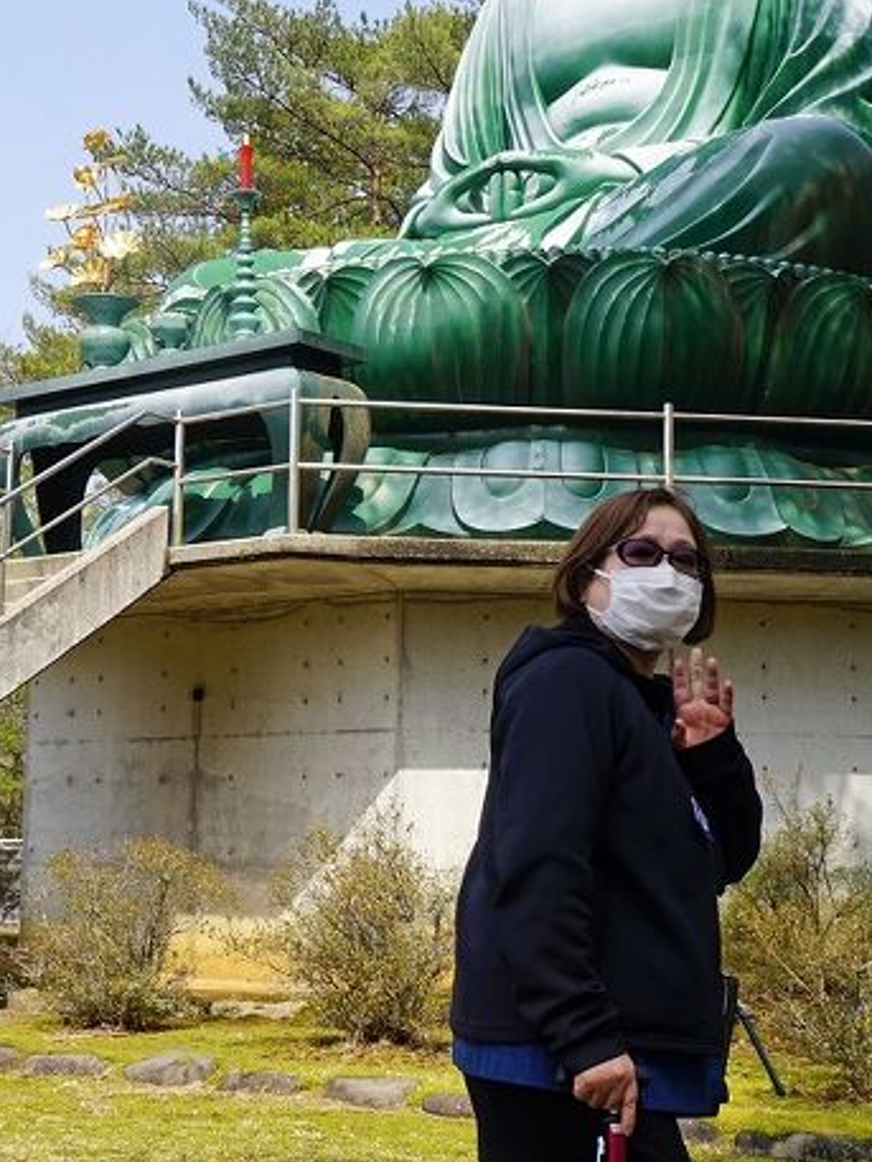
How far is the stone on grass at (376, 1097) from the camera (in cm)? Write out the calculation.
Edges: (324, 1094), (412, 1095)
Real span ~ 35.5 cm
Span in pixels = sqrt((412 - 324)**2 + (1095 - 1094)**2) = 88 px
Focal length ~ 2110 px
Depth = focal length * real span / span in pixels = 2110 * 35.5 / 88 = 851.2 cm
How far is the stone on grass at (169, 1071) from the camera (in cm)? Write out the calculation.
Edges: (124, 1071), (214, 1071)
Real span ~ 38.3 cm
Span in pixels = 214 - 124 = 90 px
Depth = focal length * real span / span in pixels = 2110 * 38.3 / 90 = 897.9 cm
